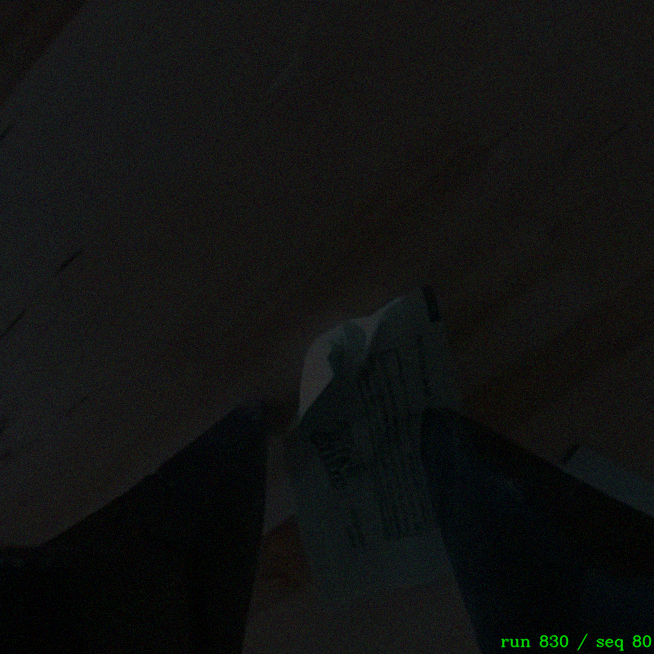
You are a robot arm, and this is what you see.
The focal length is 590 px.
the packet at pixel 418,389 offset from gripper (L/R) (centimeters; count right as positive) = 0.9
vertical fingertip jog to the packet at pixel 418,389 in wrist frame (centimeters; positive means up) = 1.3
